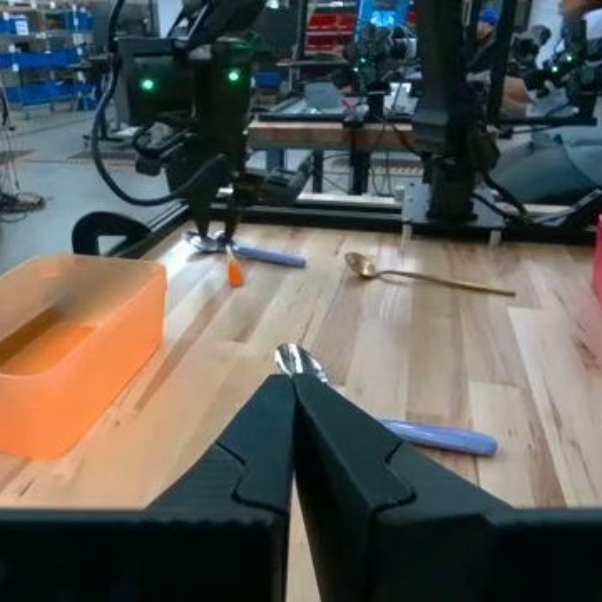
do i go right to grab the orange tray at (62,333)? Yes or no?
No.

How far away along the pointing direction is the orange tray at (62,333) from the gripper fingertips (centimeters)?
34.7

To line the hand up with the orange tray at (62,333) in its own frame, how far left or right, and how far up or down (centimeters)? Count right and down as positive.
-17.4, 13.2

